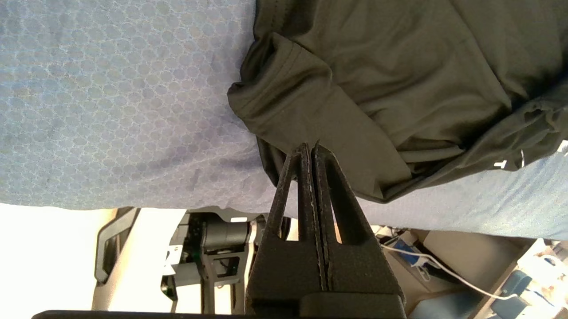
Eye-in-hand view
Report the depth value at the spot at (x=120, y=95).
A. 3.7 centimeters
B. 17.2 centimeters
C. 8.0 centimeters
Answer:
B. 17.2 centimeters
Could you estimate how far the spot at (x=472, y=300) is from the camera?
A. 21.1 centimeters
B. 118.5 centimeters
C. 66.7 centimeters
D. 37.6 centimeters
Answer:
B. 118.5 centimeters
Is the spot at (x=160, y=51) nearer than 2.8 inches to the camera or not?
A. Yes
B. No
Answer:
B. No
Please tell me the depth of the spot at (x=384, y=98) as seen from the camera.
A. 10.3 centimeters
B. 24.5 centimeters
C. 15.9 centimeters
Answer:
B. 24.5 centimeters
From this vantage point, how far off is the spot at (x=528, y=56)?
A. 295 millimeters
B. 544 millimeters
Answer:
A. 295 millimeters
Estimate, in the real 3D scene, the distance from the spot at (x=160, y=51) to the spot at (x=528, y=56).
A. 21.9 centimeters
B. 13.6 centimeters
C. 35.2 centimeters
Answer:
C. 35.2 centimeters
